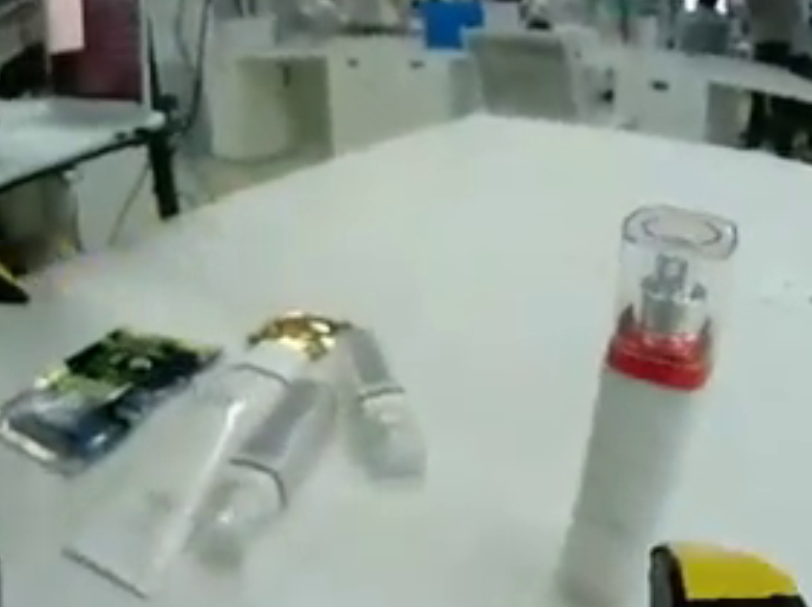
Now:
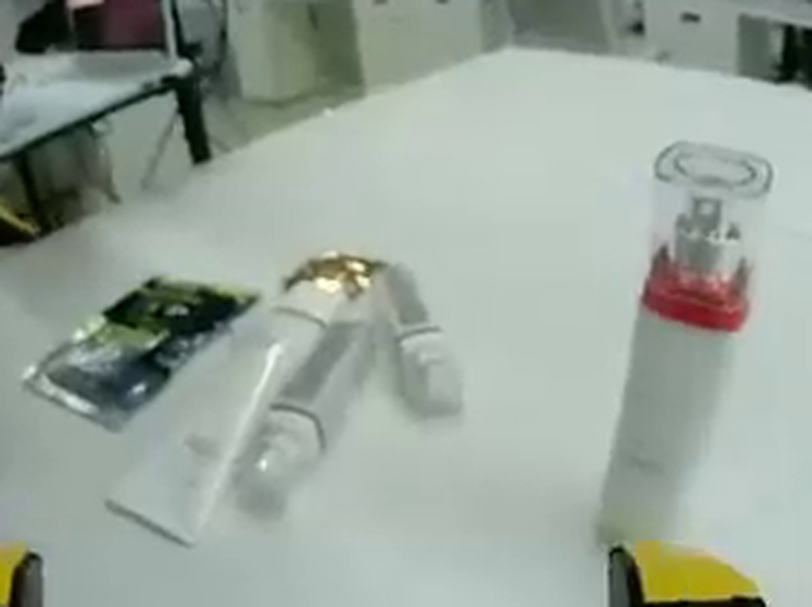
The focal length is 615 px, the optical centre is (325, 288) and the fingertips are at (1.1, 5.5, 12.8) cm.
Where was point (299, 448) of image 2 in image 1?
[259, 504]
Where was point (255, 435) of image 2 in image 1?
[215, 489]
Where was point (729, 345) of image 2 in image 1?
[693, 402]
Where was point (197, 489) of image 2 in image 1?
[155, 541]
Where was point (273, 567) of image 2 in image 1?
out of view
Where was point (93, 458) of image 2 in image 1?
[52, 505]
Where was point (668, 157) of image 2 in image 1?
[635, 221]
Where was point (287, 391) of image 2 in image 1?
[248, 447]
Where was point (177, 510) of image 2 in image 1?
[134, 561]
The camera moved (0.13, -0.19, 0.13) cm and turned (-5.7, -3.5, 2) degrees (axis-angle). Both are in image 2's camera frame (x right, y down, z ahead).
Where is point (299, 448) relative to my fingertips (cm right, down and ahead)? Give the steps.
Same point in image 1: (259, 504)
Lens distortion: too large to triangulate
Depth ≈ 30.1 cm
Right of the camera ≈ -1.3 cm
Down from the camera ≈ 8.0 cm
Offset = (right, down, depth) - fingertips = (-1.3, 8.0, 30.1) - (1.1, 5.5, 12.8) = (-2.4, 2.5, 17.3) cm
Between the fingers? no
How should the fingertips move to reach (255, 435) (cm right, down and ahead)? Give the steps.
Same point in image 1: (215, 489)
Lens distortion: too large to triangulate
Depth ≈ 31.5 cm
Right of the camera ≈ -3.6 cm
Down from the camera ≈ 7.7 cm
Offset = (right, down, depth) - fingertips = (-3.6, 7.7, 31.5) - (1.1, 5.5, 12.8) = (-4.7, 2.2, 18.7) cm
Between the fingers? no
